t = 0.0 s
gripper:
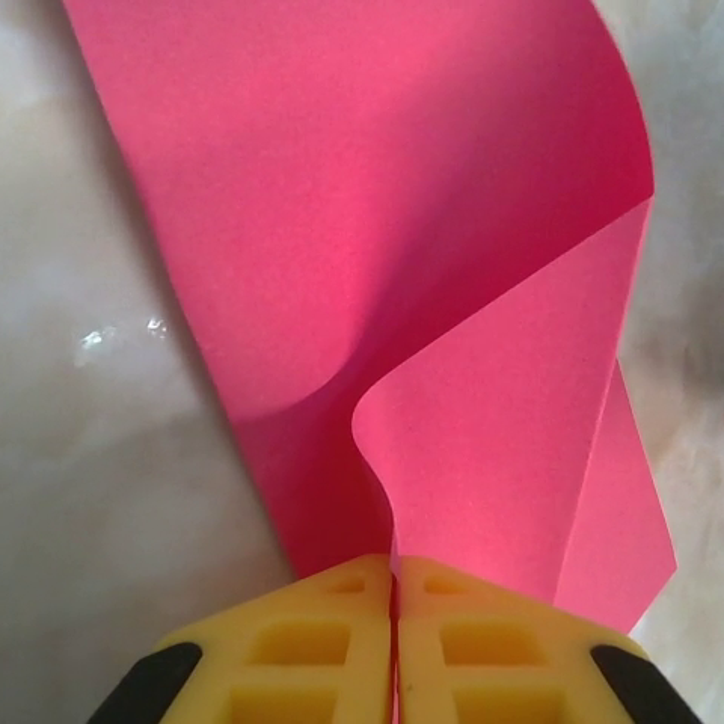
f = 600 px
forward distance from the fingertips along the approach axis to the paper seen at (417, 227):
4.0 cm
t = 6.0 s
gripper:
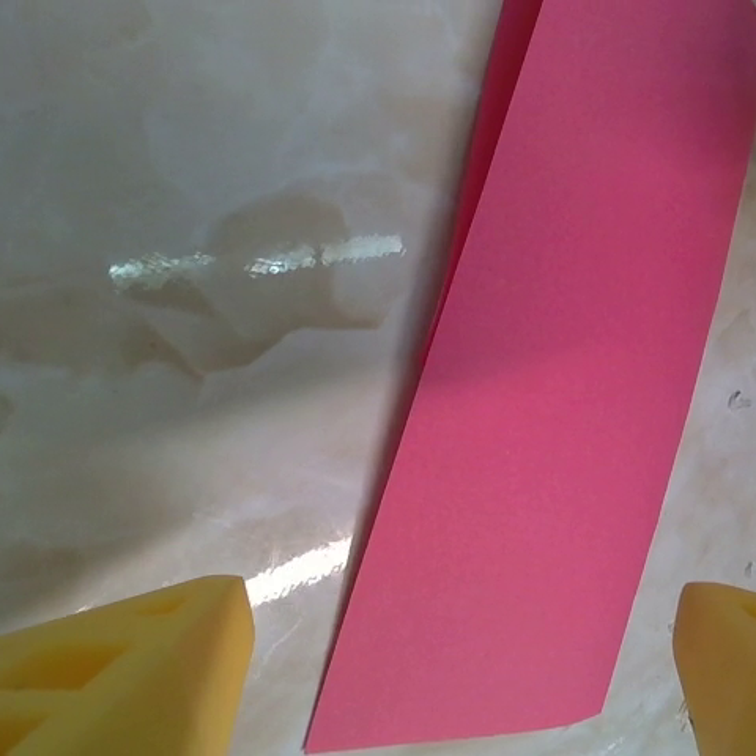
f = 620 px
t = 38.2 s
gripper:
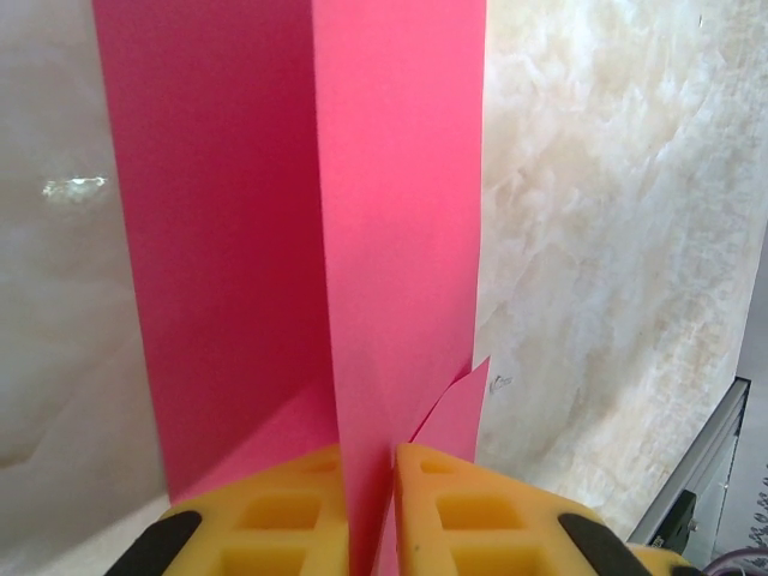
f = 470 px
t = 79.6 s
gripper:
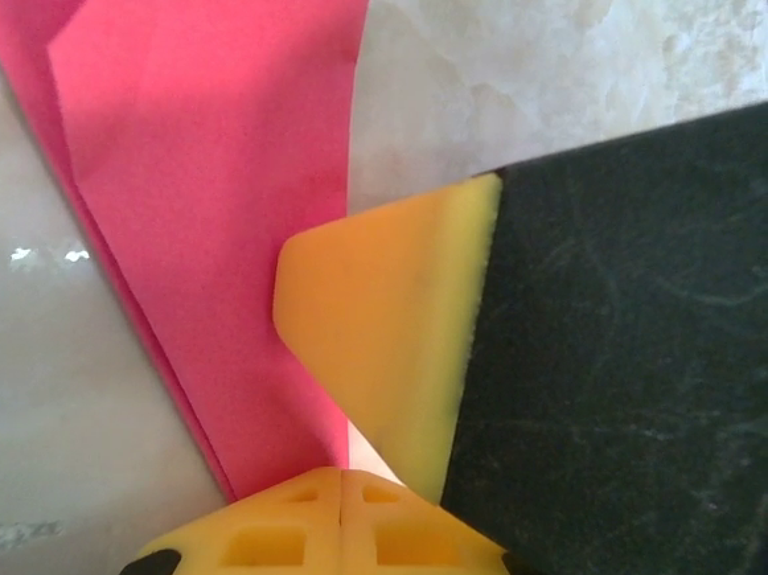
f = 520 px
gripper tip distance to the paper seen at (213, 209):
5.5 cm
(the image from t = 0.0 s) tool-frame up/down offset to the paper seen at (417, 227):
up by 4.7 cm
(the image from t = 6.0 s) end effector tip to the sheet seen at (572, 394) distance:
7.7 cm
